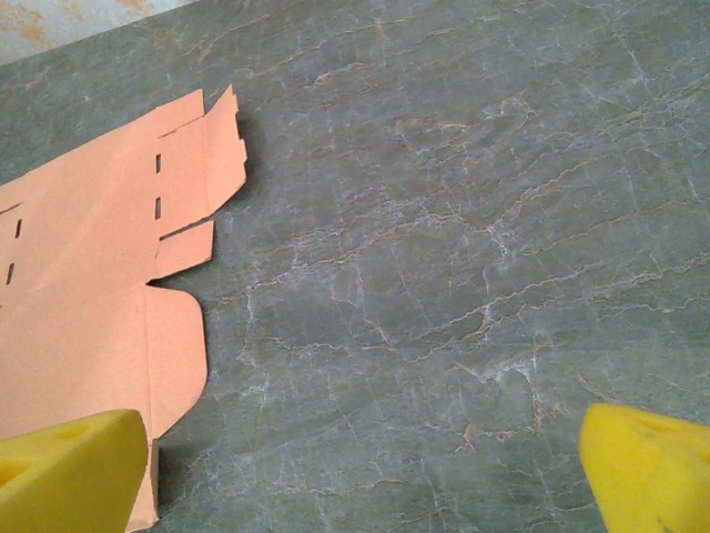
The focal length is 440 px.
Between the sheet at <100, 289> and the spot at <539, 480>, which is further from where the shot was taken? sheet at <100, 289>
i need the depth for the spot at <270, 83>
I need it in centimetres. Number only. 34.1
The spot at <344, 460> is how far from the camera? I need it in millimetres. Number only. 206
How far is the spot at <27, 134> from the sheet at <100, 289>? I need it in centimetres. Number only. 24.7
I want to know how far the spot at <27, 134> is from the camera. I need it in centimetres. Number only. 43.5
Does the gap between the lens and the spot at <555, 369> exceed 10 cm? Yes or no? yes
